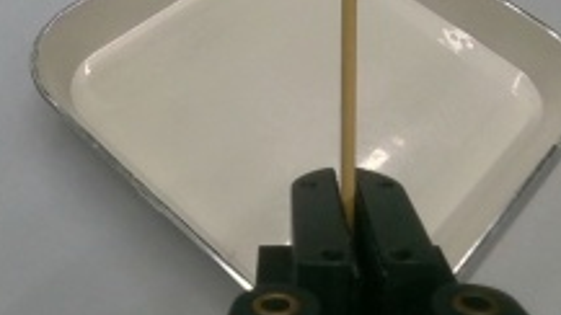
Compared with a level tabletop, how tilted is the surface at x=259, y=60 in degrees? 1
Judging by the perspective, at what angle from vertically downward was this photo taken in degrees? 34
